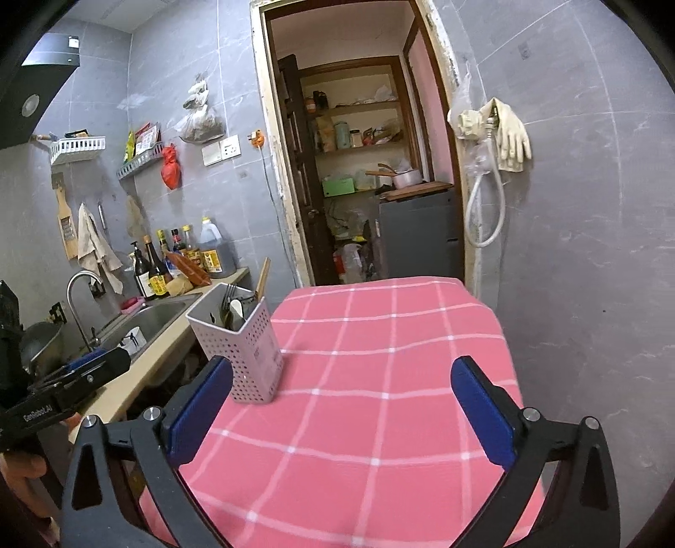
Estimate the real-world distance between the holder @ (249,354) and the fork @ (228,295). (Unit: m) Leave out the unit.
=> 0.124
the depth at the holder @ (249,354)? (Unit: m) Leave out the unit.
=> 0.326
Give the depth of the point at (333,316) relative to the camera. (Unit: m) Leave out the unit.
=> 0.562
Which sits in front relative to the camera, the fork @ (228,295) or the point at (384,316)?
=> fork @ (228,295)
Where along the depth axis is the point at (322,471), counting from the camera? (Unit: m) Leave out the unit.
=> 0.232
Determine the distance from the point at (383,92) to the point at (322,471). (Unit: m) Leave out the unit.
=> 2.387
